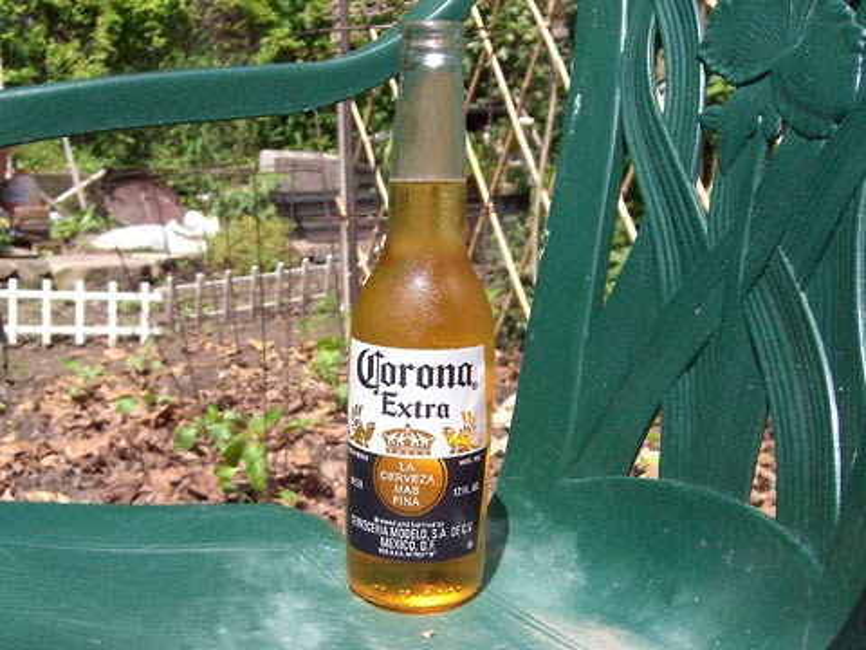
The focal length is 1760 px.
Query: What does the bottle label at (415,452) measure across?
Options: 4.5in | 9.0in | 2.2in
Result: 2.2in
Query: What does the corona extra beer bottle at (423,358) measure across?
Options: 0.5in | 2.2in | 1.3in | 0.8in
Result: 2.2in
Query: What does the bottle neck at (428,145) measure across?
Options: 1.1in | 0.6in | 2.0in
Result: 1.1in
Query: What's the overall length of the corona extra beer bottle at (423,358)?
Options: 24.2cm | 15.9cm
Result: 24.2cm
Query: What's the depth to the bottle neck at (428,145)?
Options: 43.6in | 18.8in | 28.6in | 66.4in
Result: 28.6in
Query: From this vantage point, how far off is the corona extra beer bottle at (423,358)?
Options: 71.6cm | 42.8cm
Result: 71.6cm
